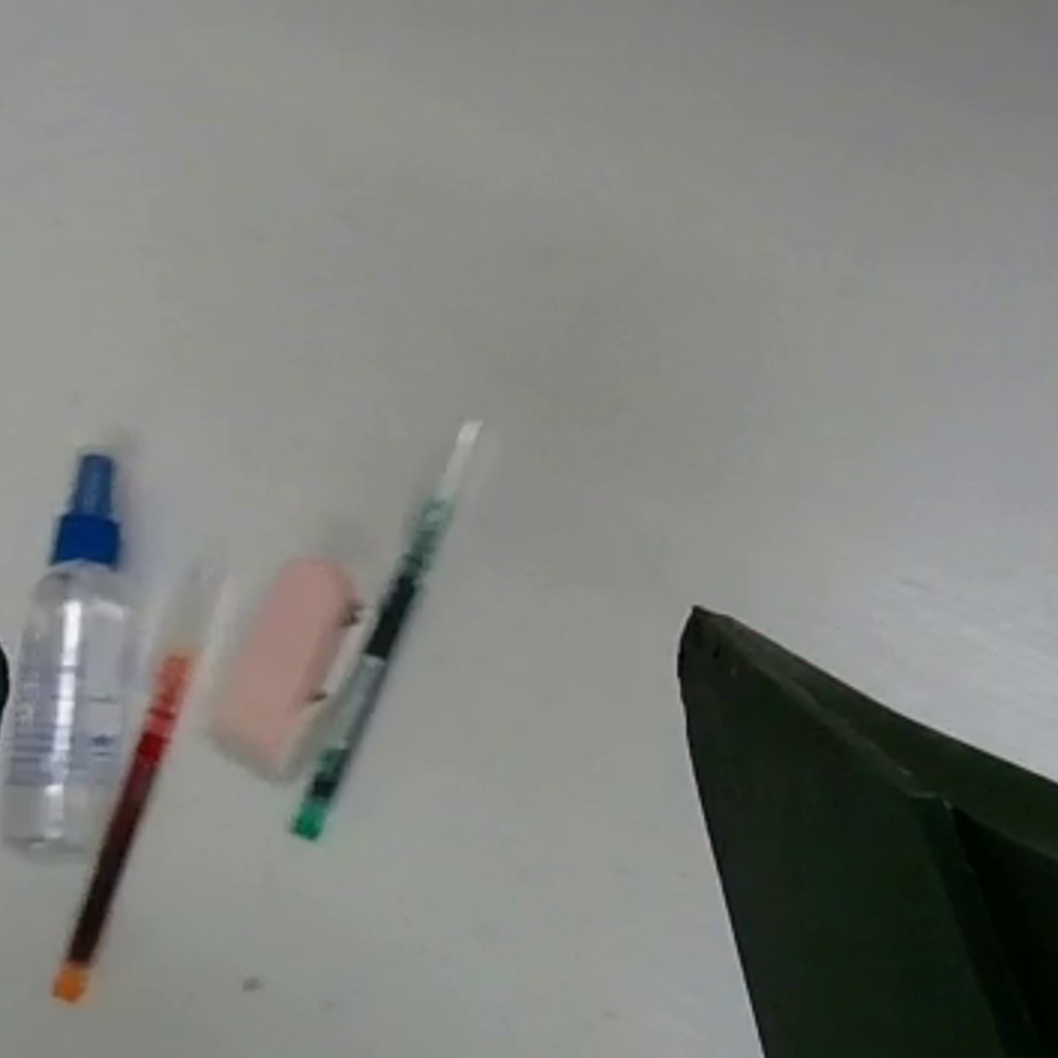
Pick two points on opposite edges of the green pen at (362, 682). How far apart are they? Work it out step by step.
Actual size ≈ 14.0 cm
Opposite edges: (302, 833), (467, 425)
Size in the image = sqrt((467 - 302)^2 + (833 - 425)^2) = 440 px
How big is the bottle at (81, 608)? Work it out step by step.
Actual size ≈ 12.8 cm
Opposite edges: (54, 846), (100, 453)
Size in the image = sqrt((100 - 54)^2 + (846 - 453)^2) = 396 px
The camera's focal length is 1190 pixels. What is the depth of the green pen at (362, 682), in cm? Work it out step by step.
Distance = focal length * actual size / size in the image = 1190 * 14.0 / 440 = 37.9 cm
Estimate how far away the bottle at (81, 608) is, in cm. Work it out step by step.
Distance = focal length * actual size / size in the image = 1190 * 12.8 / 396 = 38.5 cm
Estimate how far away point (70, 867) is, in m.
0.384
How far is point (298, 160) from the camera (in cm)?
43.7
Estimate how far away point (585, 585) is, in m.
0.367
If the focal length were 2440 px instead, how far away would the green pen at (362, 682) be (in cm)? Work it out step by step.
Distance = focal length * actual size / size in the image = 2440 * 14.0 / 440 = 77.6 cm
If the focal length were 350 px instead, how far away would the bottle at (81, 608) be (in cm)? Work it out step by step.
Distance = focal length * actual size / size in the image = 350 * 12.8 / 396 = 11.3 cm
